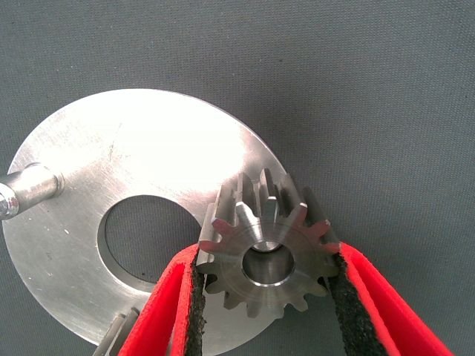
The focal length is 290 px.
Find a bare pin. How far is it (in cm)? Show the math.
Position in the image: (33, 186)
Opposite edges: (18, 171), (35, 205)
Apparent span = sqrt((35 - 18)^2 + (205 - 171)^2) = 38 px
True span ≈ 1.4 cm
Depth = focal length * true span / apparent span = 290 * 1.4 / 38 = 10.7 cm
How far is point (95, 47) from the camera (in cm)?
11.3
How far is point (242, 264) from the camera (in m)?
0.08
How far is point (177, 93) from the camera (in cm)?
10.9
